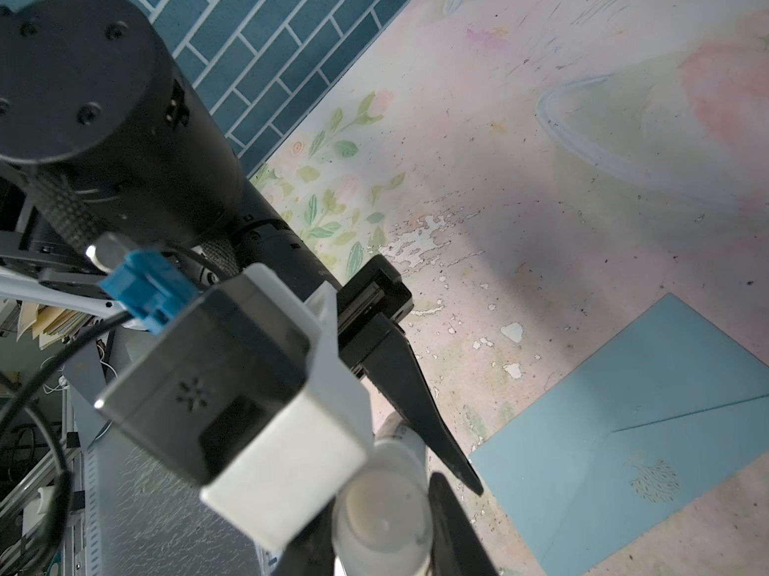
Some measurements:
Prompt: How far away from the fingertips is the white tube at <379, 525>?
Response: 0.6 inches.

